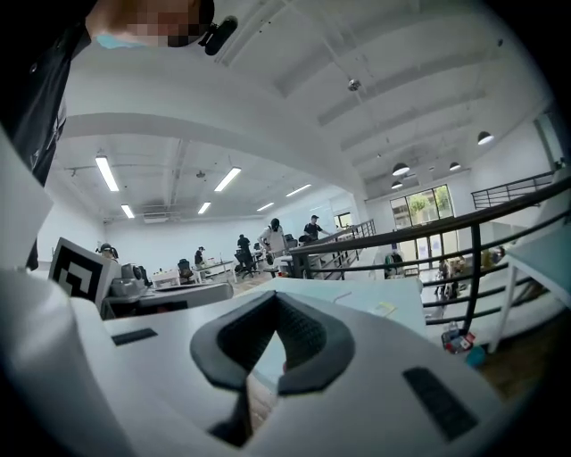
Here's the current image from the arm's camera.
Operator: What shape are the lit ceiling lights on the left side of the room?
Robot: Long, thin strips
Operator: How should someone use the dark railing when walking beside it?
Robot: Hold it, don't lean over
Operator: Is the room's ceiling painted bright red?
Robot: No, it's white
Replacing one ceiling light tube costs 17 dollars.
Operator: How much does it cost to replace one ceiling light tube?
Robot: Replacing one ceiling light tube costs 17 dollars.
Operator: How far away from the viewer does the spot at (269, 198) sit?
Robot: The image puts the spot at (269, 198) at a depth of 6.62 metres.
